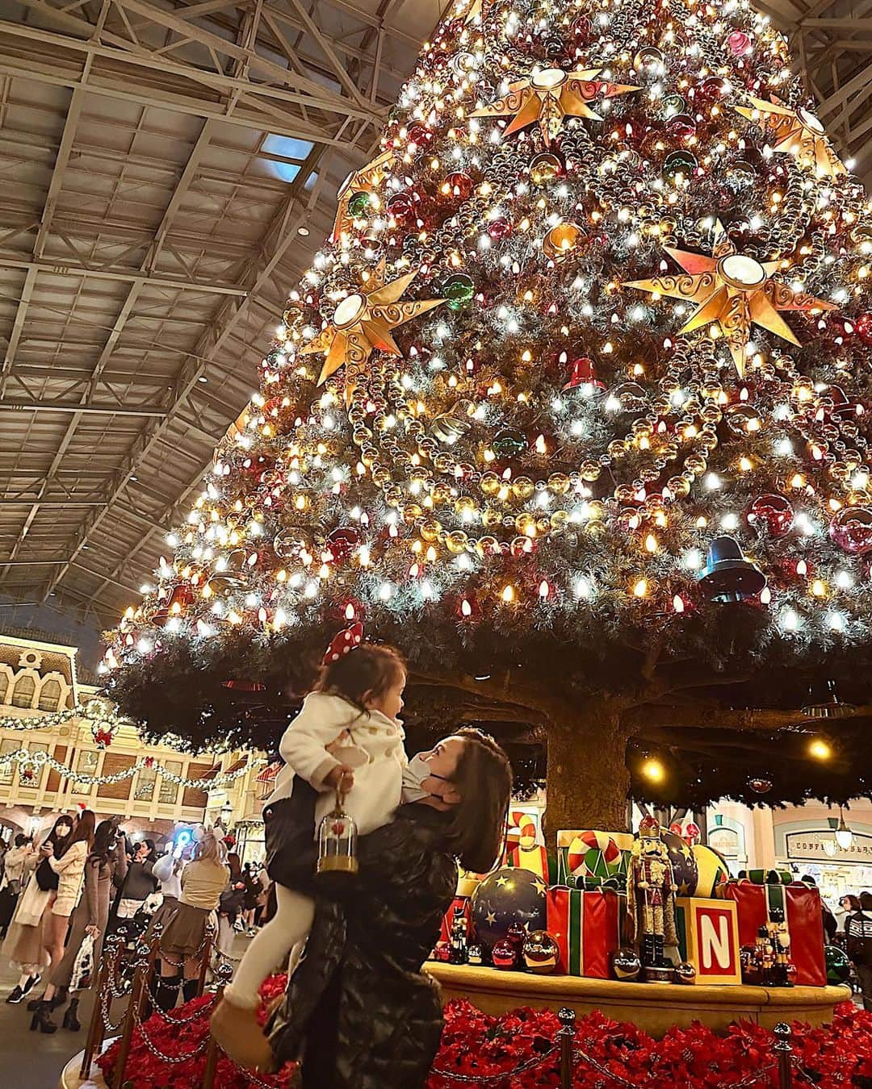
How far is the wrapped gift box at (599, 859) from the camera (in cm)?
357.8
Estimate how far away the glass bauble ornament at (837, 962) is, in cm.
435.5
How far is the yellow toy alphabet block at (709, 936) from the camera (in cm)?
341.4
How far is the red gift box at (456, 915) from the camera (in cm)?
351.0
